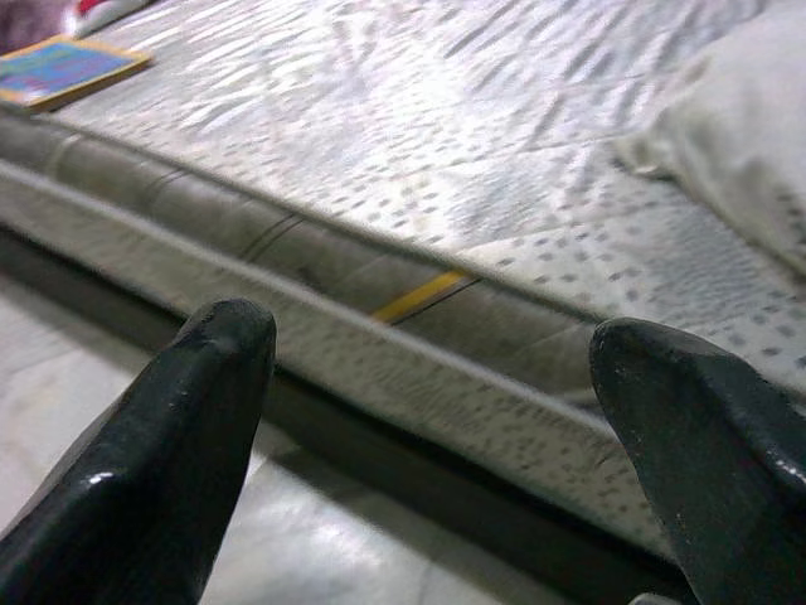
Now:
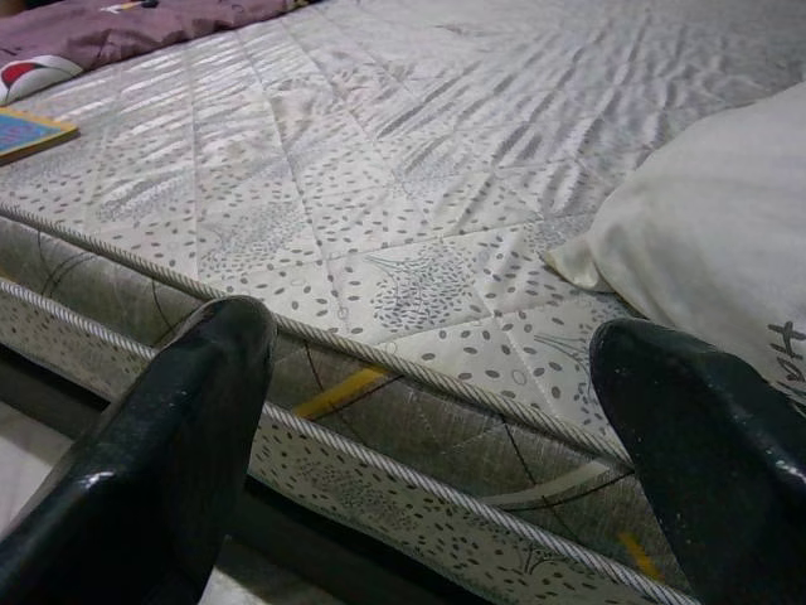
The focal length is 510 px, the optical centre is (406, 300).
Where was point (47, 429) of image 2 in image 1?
[132, 349]
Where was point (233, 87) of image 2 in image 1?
[293, 13]
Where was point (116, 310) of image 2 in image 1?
[204, 226]
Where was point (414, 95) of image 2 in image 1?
[479, 14]
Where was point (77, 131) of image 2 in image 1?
[150, 61]
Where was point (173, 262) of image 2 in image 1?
[254, 180]
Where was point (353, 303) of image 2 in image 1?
[428, 215]
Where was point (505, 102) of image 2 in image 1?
[574, 19]
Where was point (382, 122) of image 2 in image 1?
[447, 43]
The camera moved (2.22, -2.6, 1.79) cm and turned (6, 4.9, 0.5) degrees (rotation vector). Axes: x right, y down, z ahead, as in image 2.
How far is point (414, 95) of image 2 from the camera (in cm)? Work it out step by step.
In image 1: (479, 14)
Lens distortion: small
Without the rotation = (479, 14) rotated by (-6, -4.9, -0.5) degrees = (430, 82)
Disparity in x = 430 - 414 = 16 px
Pixels from centre = 430 - 406 = 24 px
Depth = (focal length * move right - pixels from centre * move ahead) / disparity = (510 * 2.22 - 24 * 1.79) / 16 = (1132.2 - 42.96) / 16 = 1089.24 / 16 = 68.1 cm
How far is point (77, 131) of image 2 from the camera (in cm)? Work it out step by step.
In image 1: (150, 61)
Lens distortion: small
Without the rotation = (150, 61) rotated by (-6, -4.9, -0.5) degrees = (104, 116)
Disparity in x = 104 - 77 = 27 px
Pixels from centre = 104 - 406 = -302 px
Depth = (focal length * move right - pixels from centre * move ahead) / disparity = (510 * 2.22 - (-302) * 1.79) / 27 = (1132.2 - (-540.58)) / 27 = 1672.78 / 27 = 62.0 cm
